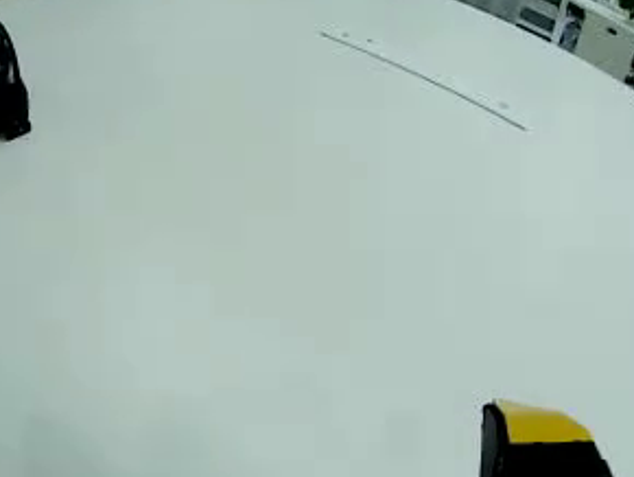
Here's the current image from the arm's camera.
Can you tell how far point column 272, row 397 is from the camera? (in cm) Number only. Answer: 21.2
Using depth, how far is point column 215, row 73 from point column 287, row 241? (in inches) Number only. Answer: 9.6
